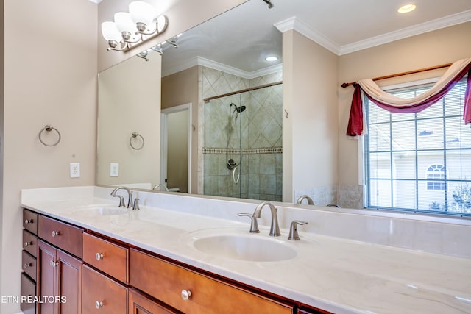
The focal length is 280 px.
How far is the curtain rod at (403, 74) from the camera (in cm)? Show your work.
Edges: (341, 85), (451, 65)
Physical size ≈ 37.2 cm
Apparent size = √((451 - 341)² + (85 - 65)²) = 112 px
Depth = focal length · physical size / apparent size = 280 · 37.2 / 112 = 93.0 cm
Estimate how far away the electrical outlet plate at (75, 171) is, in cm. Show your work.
Edges: (74, 162), (75, 178)
Physical size ≈ 12.9 cm
Apparent size = √((75 - 74)² + (178 - 162)²) = 16 px
Depth = focal length · physical size / apparent size = 280 · 12.9 / 16 = 225.8 cm
